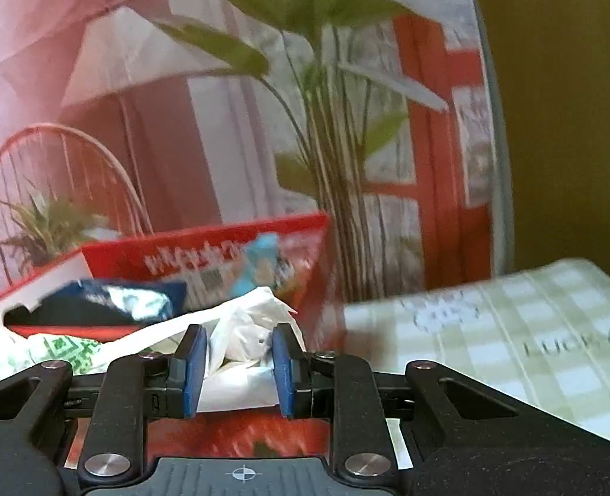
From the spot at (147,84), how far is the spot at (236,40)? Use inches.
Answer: 5.6 inches
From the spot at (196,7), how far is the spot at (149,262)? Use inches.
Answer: 13.4 inches
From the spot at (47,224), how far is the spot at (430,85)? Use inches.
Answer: 25.4 inches
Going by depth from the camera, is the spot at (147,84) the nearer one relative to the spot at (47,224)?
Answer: yes
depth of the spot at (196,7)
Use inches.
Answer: 20.2 inches
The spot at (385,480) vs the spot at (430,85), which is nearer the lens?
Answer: the spot at (385,480)
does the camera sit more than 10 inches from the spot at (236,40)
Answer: yes
